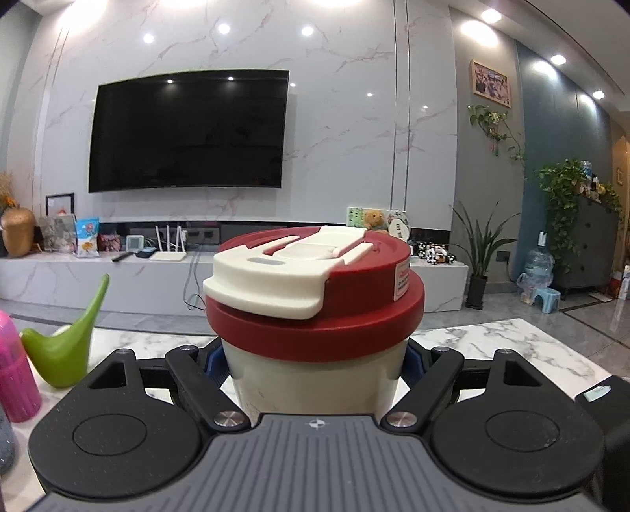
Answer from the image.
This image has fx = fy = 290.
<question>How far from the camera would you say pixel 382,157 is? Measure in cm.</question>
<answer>166.9 cm</answer>
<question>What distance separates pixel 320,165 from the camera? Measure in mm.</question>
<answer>1621 mm</answer>
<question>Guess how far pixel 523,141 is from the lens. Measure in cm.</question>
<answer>180.3 cm</answer>
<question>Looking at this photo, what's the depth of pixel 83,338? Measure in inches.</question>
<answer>12.4 in</answer>
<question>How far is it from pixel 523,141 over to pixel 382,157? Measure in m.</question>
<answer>1.328 m</answer>
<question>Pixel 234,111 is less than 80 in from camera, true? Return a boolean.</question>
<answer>true</answer>
